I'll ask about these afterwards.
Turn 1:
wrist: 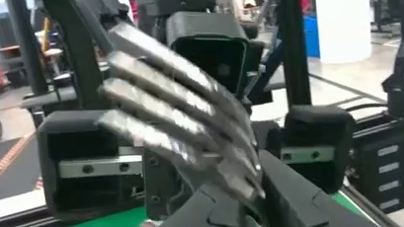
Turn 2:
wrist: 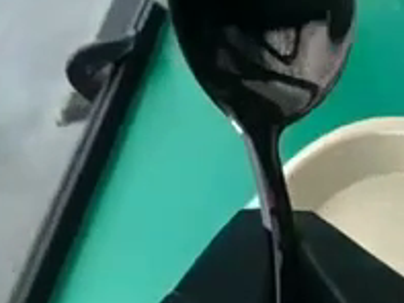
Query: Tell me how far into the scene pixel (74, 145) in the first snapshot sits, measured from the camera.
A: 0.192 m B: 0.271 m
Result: A: 0.192 m
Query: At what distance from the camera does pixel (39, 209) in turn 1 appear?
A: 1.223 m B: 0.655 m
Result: B: 0.655 m
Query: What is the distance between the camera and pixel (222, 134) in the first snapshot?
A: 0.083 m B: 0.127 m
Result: A: 0.083 m
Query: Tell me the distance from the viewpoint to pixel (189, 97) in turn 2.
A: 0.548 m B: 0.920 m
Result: A: 0.548 m
